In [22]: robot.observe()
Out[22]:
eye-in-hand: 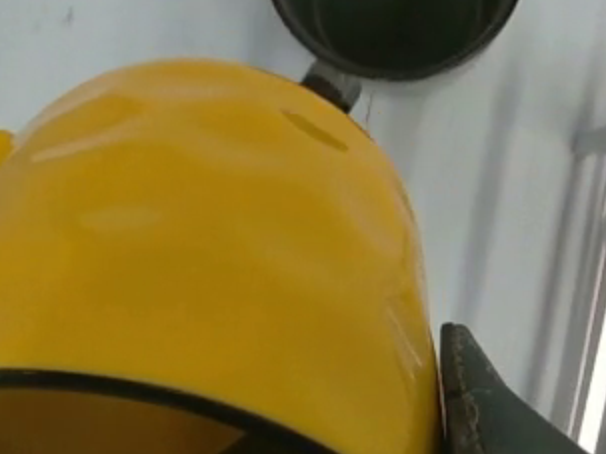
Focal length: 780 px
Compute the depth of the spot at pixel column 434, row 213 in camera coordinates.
34.6cm
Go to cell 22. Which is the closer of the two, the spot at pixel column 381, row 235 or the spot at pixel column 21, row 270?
the spot at pixel column 21, row 270
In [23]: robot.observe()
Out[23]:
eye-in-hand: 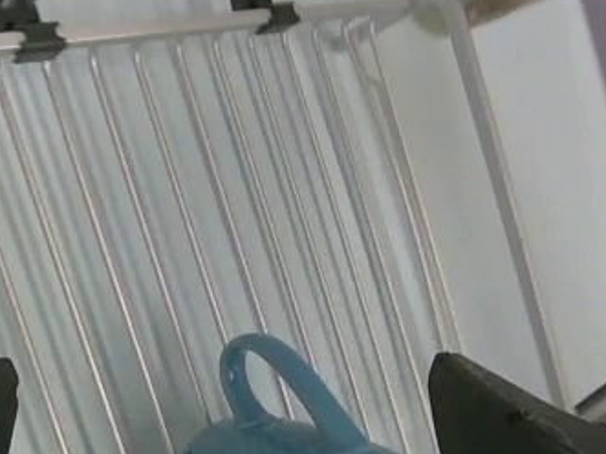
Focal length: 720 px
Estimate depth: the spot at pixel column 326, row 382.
43.9cm
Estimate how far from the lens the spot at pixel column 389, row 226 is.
49.7cm
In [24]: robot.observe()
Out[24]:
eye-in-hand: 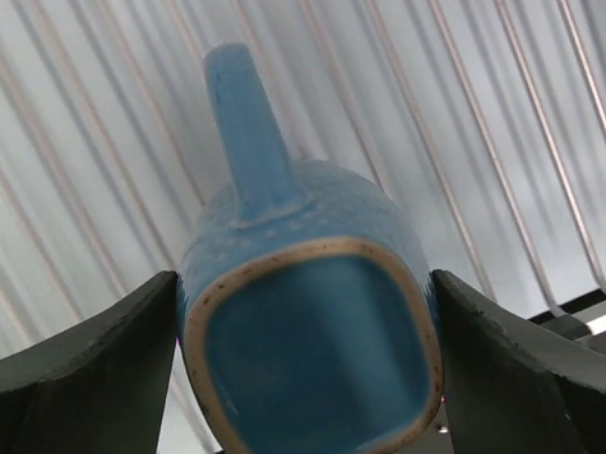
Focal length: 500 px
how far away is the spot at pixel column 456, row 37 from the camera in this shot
23.6cm
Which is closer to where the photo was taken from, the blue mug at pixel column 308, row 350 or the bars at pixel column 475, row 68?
the blue mug
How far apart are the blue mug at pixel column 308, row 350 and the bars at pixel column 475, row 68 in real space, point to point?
18.8cm
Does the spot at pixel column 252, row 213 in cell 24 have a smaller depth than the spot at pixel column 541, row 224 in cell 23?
yep
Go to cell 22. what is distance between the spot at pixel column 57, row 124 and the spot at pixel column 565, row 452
9.0cm
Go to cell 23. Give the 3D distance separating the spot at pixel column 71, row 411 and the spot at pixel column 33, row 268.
7.2cm
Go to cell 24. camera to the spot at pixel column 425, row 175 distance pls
24.7cm
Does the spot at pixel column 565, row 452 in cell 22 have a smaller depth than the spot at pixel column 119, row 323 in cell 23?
yep
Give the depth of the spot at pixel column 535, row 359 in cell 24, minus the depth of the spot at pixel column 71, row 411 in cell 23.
-25.1cm
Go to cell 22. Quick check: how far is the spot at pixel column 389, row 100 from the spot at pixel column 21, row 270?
27.1cm
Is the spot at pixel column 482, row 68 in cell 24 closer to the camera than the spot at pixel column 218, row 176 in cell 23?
yep
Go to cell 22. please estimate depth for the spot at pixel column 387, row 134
34.7cm
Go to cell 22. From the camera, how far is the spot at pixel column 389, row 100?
34.5cm
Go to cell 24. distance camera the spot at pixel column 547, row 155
24.6cm
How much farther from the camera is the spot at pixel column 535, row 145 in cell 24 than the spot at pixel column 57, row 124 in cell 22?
11.8cm
